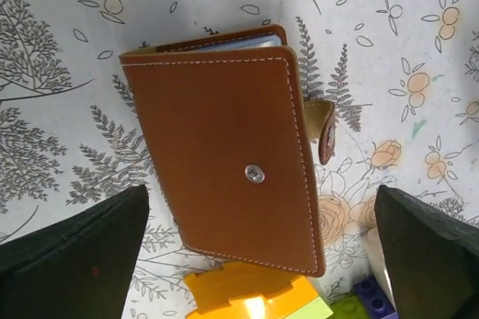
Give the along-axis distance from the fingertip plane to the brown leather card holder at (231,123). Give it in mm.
Approx. 21 mm.
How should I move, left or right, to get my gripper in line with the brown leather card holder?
Left.
